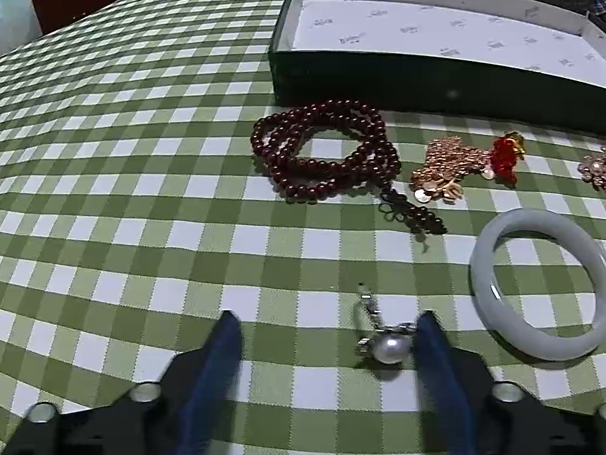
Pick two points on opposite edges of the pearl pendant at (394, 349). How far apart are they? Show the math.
Physical span ≈ 1.3 cm
Endpoints: (370, 346), (409, 352)
Span in the image = sqrt((409 - 370)^2 + (352 - 346)^2) = 39 px
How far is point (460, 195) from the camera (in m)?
0.166
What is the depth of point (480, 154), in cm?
17.9
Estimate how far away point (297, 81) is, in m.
0.193
